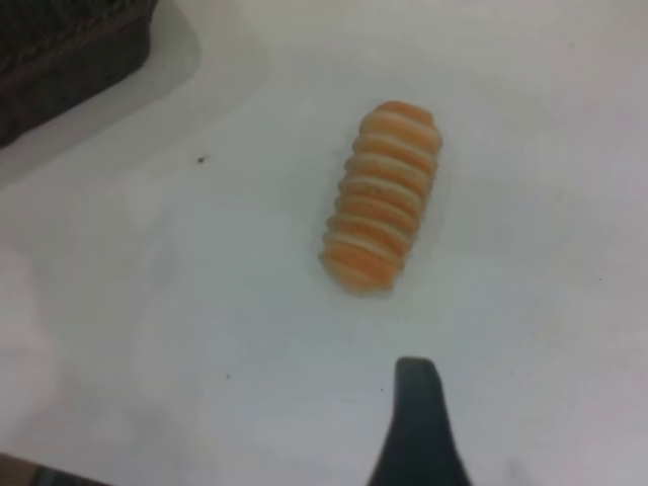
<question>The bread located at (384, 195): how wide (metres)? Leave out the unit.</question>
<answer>0.06</answer>
